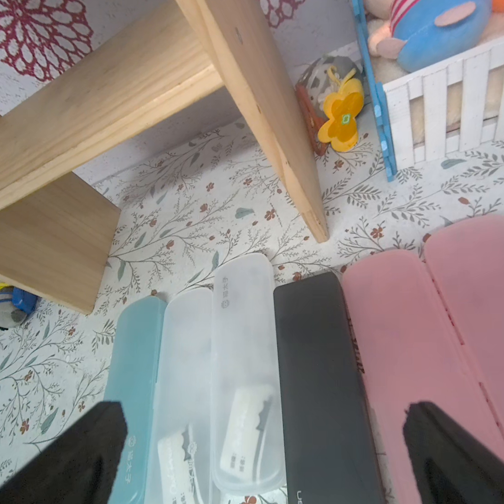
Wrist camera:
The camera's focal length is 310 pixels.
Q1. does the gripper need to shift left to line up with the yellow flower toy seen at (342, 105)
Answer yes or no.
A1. No.

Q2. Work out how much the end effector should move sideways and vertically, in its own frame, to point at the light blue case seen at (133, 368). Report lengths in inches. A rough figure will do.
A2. 6 inches left, 8 inches down.

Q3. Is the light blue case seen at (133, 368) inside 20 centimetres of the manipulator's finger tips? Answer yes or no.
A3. No.

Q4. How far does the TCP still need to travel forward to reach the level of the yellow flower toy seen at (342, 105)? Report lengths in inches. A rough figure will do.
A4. 13 inches.

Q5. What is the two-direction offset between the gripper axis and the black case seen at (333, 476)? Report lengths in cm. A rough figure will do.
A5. 5 centimetres right, 15 centimetres down.

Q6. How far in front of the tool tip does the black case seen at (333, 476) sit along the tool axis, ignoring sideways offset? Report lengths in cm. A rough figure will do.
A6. 7 centimetres.

